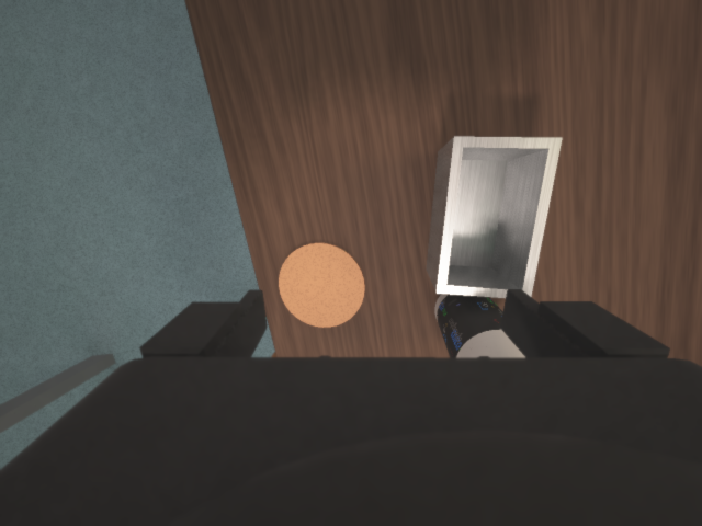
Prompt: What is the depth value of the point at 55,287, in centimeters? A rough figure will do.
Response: 153 cm

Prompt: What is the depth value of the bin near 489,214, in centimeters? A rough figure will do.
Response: 28 cm

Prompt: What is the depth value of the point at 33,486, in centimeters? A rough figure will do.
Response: 4 cm

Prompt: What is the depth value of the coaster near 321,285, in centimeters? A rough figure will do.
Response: 32 cm

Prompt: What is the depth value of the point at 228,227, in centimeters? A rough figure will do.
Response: 131 cm

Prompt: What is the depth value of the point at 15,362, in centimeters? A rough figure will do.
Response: 170 cm

